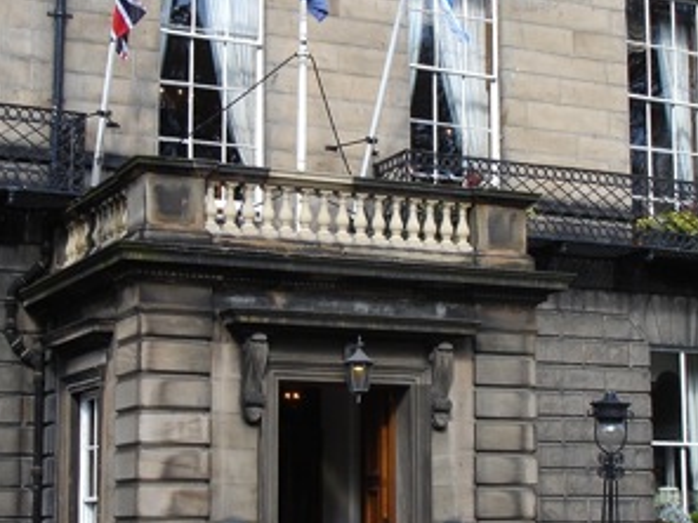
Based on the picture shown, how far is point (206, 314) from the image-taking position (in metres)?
16.3

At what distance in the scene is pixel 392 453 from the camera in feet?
57.3

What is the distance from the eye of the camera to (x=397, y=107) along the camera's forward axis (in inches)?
824

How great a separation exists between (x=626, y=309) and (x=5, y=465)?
327 inches

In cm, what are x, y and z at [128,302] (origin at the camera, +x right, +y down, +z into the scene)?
(-216, 41, 1629)

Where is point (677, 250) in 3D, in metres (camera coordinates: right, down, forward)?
(4.26, -0.14, 21.39)

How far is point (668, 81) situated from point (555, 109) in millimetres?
2145

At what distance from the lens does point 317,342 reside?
16872 millimetres

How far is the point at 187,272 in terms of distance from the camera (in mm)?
16175

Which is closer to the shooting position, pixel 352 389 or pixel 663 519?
pixel 352 389

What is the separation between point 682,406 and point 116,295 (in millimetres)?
8979

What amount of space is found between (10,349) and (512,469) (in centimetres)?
575

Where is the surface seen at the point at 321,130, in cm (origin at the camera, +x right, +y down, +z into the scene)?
(-33, -161, 2035)

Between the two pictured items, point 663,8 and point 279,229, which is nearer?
point 279,229

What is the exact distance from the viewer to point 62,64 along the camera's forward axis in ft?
62.3

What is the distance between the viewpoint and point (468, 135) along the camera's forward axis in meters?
21.4

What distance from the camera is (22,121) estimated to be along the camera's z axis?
60.8 ft

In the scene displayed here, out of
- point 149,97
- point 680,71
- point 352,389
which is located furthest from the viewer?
point 680,71

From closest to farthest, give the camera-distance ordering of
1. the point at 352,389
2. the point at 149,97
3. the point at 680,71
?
the point at 352,389, the point at 149,97, the point at 680,71

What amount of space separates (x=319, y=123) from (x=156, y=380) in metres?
5.44

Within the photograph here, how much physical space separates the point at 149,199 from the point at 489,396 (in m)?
4.29

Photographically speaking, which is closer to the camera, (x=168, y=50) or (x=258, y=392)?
(x=258, y=392)

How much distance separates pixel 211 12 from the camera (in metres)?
20.3
